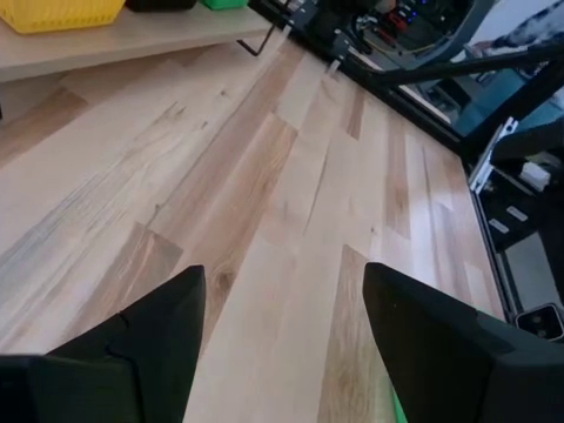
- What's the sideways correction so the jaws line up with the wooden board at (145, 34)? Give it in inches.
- left: 4.3 in
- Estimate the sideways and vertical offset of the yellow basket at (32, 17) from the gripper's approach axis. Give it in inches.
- left: 6.3 in and up: 3.7 in
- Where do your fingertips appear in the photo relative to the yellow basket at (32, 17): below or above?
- below
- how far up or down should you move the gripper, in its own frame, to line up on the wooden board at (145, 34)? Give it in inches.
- up: 3.7 in
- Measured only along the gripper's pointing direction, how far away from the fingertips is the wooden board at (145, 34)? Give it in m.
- 0.292 m
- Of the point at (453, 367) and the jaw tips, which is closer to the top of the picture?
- the jaw tips
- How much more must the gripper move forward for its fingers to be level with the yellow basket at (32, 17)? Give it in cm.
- 19.2 cm
